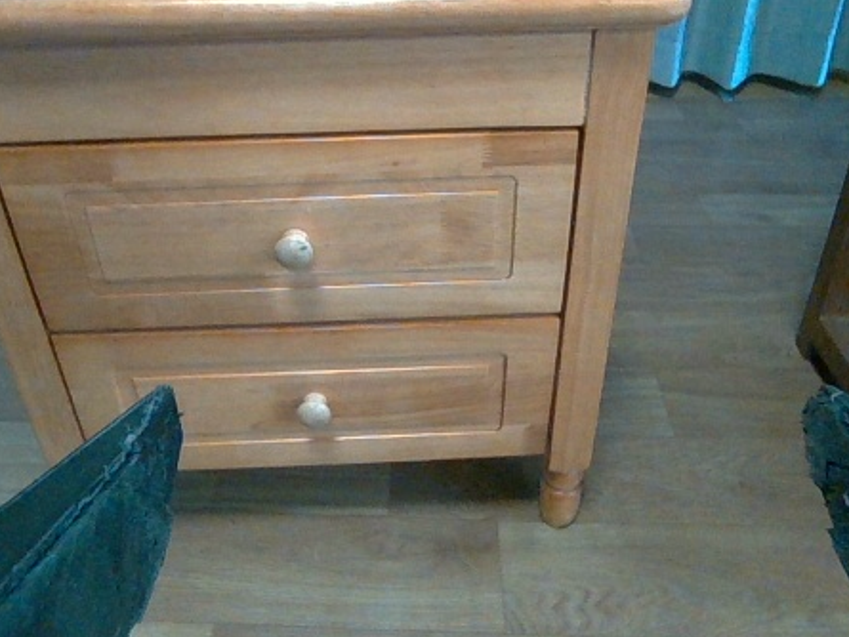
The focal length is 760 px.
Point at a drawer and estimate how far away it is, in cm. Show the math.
Position in the image: (142, 235)
Edge pixels: (17, 240), (570, 220)
Span in pixels = √((570 − 17)² + (240 − 220)²) = 553 px
Real span ≈ 36.9 cm
Distance from the camera = focal length × real span / span in pixels = 760 × 36.9 / 553 = 50.7 cm
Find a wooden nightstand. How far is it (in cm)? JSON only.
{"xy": [304, 182], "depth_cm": 49.0}
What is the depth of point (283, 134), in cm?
47.6
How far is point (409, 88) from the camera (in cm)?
45.7
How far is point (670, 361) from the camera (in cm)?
90.1
